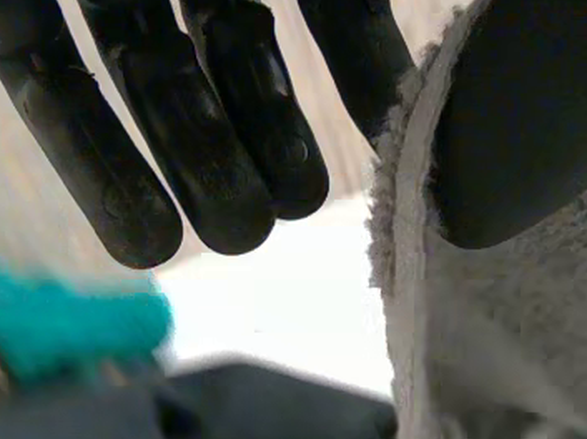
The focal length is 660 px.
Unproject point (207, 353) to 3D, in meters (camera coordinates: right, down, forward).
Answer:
(-0.065, 0.102, 0.493)

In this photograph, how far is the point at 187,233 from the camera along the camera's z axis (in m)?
0.676

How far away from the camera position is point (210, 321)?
21.48 inches

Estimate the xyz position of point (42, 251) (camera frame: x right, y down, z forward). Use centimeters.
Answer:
(-24.6, 3.2, 64.3)

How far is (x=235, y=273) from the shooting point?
24.77 inches

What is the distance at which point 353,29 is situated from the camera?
5.97 inches

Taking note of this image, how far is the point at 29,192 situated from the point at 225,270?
0.656 ft

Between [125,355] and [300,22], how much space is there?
1.368 ft

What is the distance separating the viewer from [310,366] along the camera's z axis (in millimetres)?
426

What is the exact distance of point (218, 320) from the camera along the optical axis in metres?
0.541

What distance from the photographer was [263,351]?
1.530 feet

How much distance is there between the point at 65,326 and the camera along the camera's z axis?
1.075 ft

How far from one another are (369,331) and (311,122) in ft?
0.972

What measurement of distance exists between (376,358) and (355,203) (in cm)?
31.4

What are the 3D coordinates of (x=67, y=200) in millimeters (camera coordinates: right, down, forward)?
(-218, -18, 637)

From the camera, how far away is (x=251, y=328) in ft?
1.663
